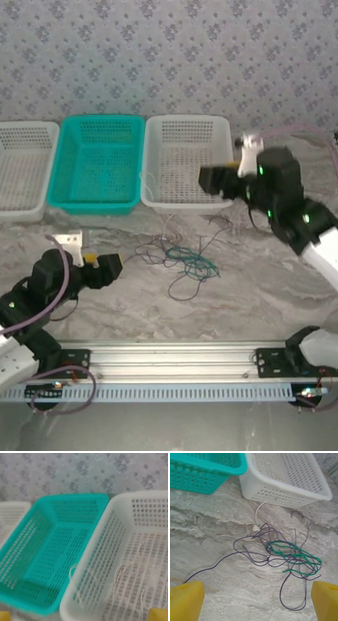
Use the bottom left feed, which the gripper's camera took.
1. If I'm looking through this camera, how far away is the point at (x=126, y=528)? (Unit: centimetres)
55 cm
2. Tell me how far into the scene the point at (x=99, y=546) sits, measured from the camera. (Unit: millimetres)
462 mm
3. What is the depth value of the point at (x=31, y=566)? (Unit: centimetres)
61 cm
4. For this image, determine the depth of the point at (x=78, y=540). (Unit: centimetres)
62 cm
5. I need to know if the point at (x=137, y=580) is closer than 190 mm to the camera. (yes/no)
no
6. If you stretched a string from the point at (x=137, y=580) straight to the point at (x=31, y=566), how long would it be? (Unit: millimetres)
325 mm
